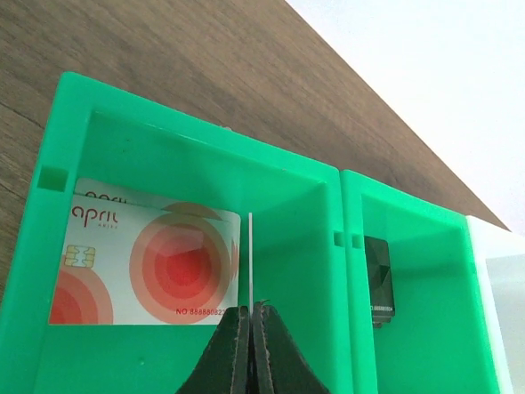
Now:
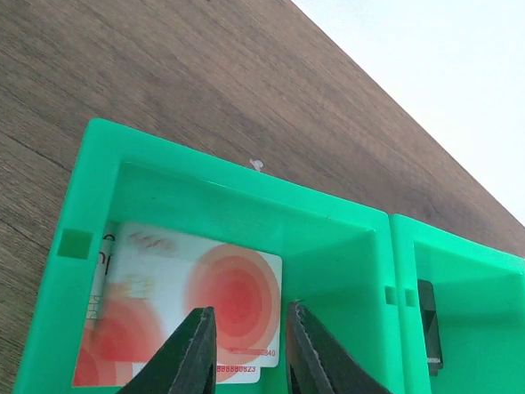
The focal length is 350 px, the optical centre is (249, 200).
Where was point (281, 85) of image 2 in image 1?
[251, 58]
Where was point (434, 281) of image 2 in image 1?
[389, 240]
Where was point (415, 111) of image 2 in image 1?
[381, 88]
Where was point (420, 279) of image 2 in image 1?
[377, 237]
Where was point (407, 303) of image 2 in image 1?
[354, 245]
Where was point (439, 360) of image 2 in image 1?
[391, 308]
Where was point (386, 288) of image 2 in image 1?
[335, 232]
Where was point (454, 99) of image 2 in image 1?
[415, 76]
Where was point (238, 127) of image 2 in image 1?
[208, 96]
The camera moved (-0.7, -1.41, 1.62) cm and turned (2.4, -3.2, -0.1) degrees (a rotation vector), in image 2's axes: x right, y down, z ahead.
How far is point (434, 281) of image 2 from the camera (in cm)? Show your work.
Match in image 1: (389, 240)
Lens distortion: small
Corrected for the turn = (389, 240) rotated by (-2.4, 3.2, 0.1) degrees = (413, 256)
Shift in y = 256 − 281 = -25 px
Pixels from centre = 256 − 200 = 56 px
Depth = (focal length × move down − pixels from centre × move ahead) ÷ shift = (350 × (-1.41) − 56 × 1.62) ÷ (-25) = (-493.5 − 90.72) ÷ (-25) = -584.22 ÷ (-25) = 23.4 cm
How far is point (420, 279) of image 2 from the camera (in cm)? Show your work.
Match in image 1: (377, 237)
Lens distortion: small
Corrected for the turn = (377, 237) rotated by (-2.4, 3.2, 0.1) degrees = (400, 253)
Shift in y = 253 − 279 = -26 px
Pixels from centre = 253 − 200 = 53 px
Depth = (focal length × move down − pixels from centre × move ahead) ÷ shift = (350 × (-1.41) − 53 × 1.62) ÷ (-26) = (-493.5 − 85.86) ÷ (-26) = -579.36 ÷ (-26) = 22.3 cm
